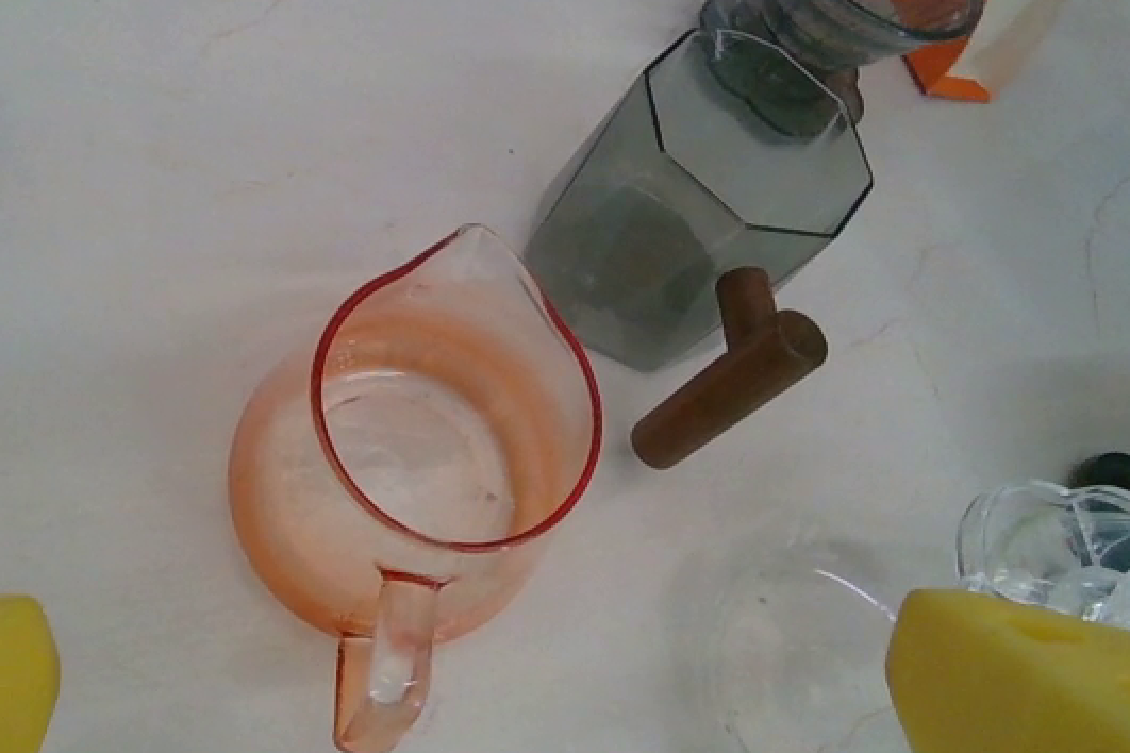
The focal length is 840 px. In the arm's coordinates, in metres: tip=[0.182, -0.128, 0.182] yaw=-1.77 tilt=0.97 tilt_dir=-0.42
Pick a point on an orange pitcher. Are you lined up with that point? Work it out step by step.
Orange pitcher: at (409, 458)
Where the gripper would land, going straight down: (287, 716)
Error right in the image ≈ 0.034 m
Error up in the image ≈ 0.080 m
Image right, in the arm's axes = (cos(yaw), sin(yaw)) = (cos(-1.77), sin(-1.77)) = (-0.198, -0.980)
Image up, in the arm's axes = (-sin(yaw), cos(yaw)) = (0.980, -0.198)
Move = error right * image right + error up * image up = 0.034 * (-0.198, -0.980) + 0.080 * (0.980, -0.198) = (0.072, -0.049) m
New position = tip + move = (0.182, -0.128) + (0.072, -0.049) = (0.254, -0.177) m
Length of the move = sqrt(0.072^2 + (-0.049)^2) = 0.087 m
Lined up (within 0.02 m)? 0.087 >= 0.02, so no
